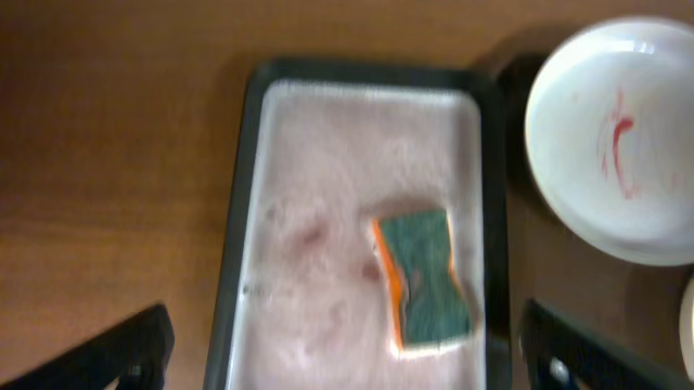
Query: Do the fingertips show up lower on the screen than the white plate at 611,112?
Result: Yes
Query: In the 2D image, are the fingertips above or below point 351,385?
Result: Above
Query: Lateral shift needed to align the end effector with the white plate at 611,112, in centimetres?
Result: right 21.6
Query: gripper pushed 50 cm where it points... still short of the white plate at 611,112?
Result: No
